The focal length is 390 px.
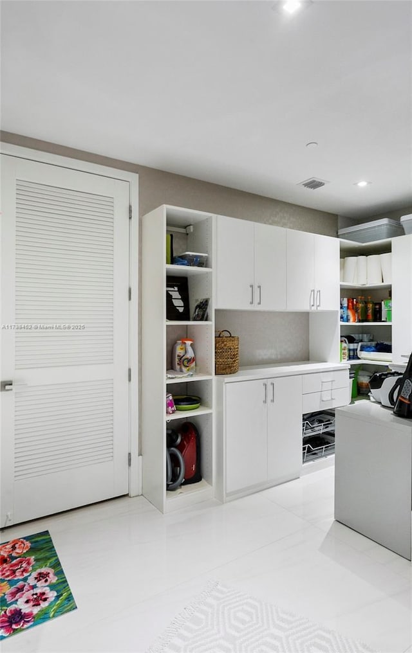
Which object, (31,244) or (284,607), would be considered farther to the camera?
(31,244)

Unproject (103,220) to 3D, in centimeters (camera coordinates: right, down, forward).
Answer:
(-76, -78, 289)

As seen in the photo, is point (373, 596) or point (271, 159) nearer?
point (373, 596)

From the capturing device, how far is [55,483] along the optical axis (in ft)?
8.90

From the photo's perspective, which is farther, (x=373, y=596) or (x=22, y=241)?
(x=22, y=241)

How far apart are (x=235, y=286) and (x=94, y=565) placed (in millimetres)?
2058

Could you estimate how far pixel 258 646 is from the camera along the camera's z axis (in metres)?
1.65

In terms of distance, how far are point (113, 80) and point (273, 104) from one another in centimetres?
87

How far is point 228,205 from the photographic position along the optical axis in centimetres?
355

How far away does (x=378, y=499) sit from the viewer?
2.40 meters

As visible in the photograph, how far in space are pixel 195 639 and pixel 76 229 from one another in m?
2.48

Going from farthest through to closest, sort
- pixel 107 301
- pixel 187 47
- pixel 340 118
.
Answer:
1. pixel 107 301
2. pixel 340 118
3. pixel 187 47

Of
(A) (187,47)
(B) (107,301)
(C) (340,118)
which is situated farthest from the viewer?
(B) (107,301)

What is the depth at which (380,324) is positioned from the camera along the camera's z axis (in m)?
4.00

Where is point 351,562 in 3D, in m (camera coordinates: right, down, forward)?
(0.82, 1.34, 2.21)

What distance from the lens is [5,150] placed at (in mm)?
2506

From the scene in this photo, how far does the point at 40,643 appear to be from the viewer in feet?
5.52

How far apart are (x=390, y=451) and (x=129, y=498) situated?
1908 mm

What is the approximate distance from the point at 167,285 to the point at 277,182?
135 centimetres

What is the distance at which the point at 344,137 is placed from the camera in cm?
258

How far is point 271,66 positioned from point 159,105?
666 millimetres

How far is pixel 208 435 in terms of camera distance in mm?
3025

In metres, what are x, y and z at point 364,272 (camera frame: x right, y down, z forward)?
(1.69, -0.57, 4.15)
